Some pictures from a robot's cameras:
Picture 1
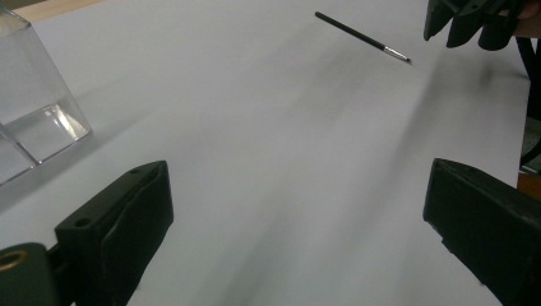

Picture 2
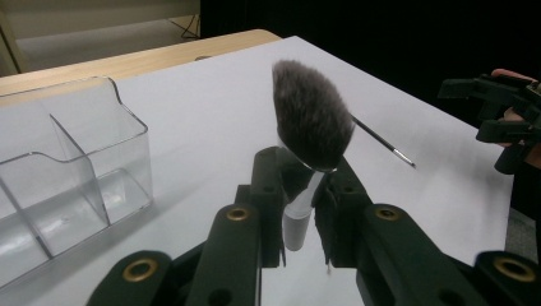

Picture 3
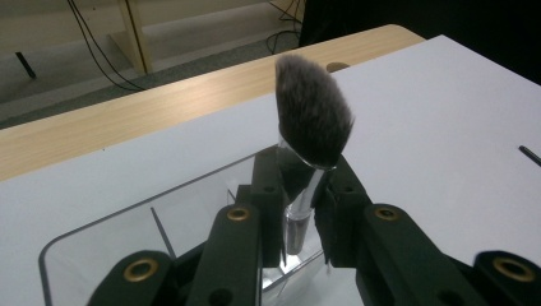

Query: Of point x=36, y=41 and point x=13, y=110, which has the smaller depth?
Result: point x=36, y=41
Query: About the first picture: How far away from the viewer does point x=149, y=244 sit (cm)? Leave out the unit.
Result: 7.8
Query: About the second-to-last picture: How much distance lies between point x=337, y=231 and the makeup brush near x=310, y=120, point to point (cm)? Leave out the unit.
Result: 3.3
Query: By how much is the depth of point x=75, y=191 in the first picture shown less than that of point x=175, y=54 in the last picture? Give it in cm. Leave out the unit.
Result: 135.7
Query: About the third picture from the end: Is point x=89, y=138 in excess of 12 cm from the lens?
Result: Yes.
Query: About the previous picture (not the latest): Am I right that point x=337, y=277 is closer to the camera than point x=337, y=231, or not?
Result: No.
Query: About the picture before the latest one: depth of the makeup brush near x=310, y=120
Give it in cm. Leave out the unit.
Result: 6.9
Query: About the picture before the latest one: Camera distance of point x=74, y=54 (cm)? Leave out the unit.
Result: 153.7
